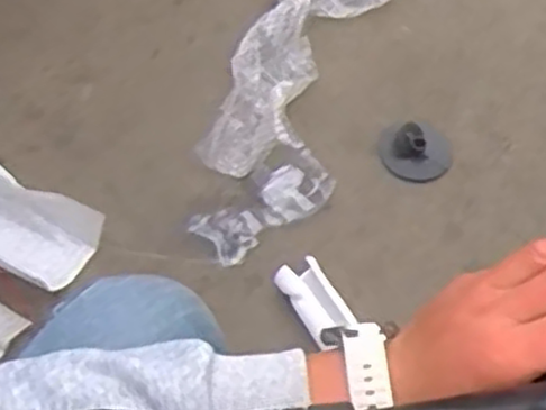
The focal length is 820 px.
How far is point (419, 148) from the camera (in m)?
1.16
